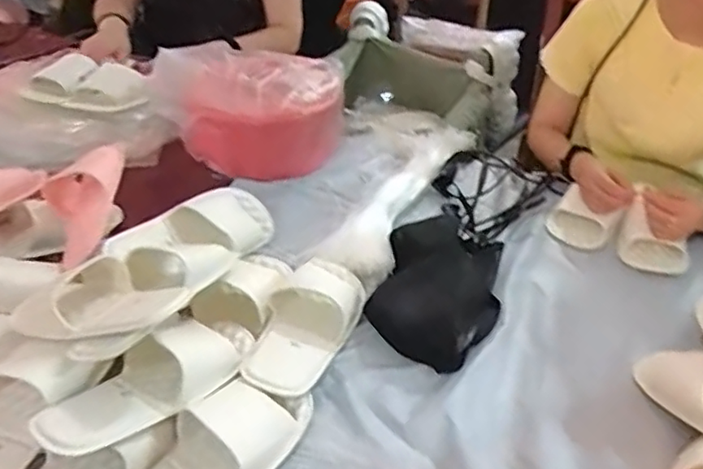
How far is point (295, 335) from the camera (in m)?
0.707
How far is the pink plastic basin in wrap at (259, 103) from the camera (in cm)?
113.7
